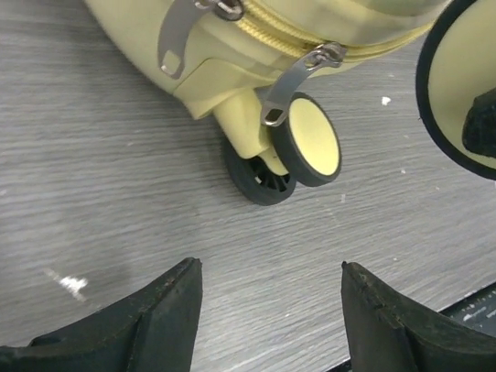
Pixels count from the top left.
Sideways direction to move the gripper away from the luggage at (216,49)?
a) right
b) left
a)
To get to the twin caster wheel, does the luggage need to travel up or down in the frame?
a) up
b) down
b)
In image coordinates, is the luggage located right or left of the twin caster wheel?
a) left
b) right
a)
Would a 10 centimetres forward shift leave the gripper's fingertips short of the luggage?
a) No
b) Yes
a)
